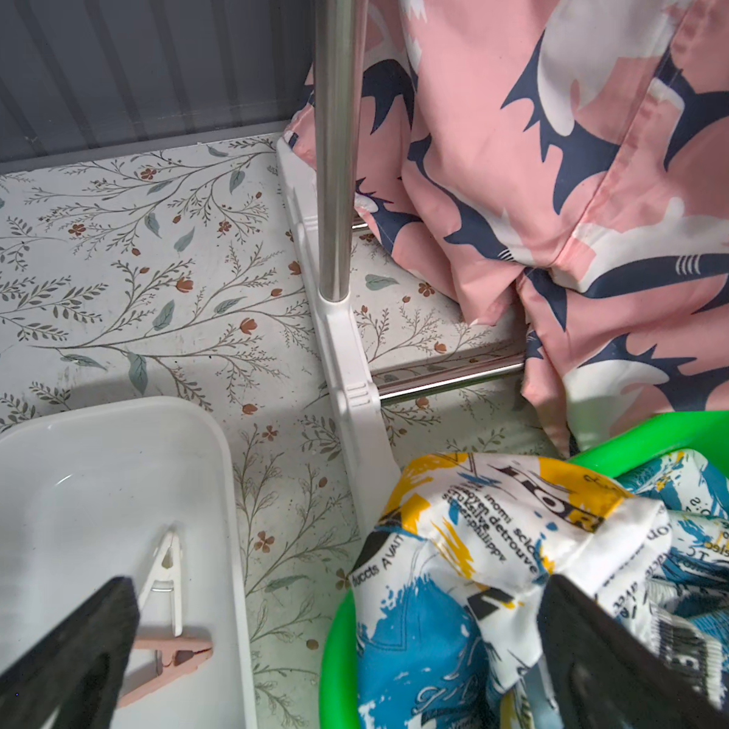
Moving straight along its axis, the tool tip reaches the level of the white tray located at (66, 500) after 15.9 centimeters.
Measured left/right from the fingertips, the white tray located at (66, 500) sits 19.4 centimeters left.
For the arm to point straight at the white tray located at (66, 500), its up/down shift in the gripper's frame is 12.7 centimeters down.
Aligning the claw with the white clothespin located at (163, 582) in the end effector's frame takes 11.5 centimeters left and 15.7 centimeters down.
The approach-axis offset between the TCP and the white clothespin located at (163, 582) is 12.0 centimeters.
